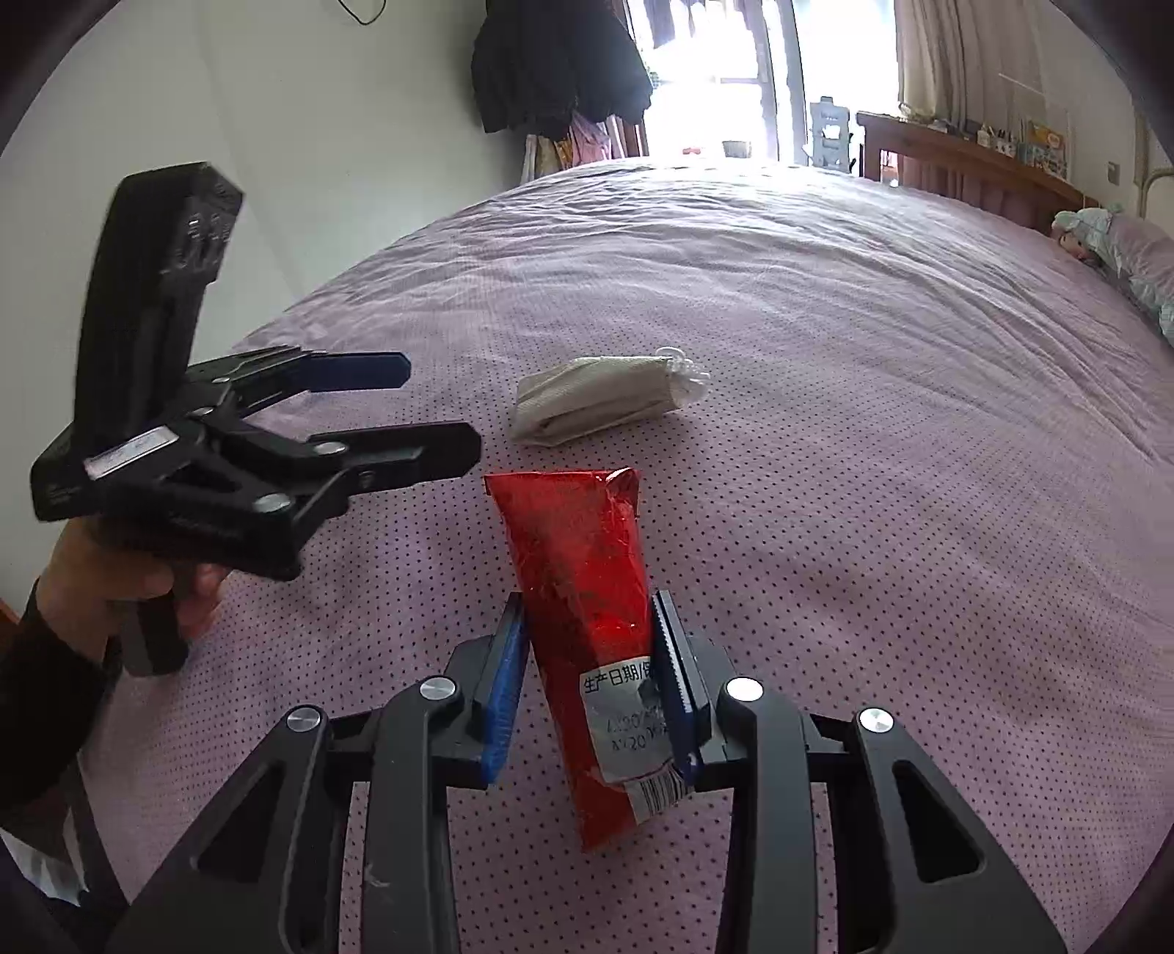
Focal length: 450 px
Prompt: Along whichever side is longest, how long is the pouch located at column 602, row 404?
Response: About 8.9cm.

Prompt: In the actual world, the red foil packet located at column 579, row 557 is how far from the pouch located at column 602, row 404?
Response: Roughly 10.3cm in a straight line.

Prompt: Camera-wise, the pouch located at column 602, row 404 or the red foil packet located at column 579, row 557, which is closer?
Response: The red foil packet is nearer.

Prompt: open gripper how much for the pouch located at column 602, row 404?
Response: 3.3cm, roughly.

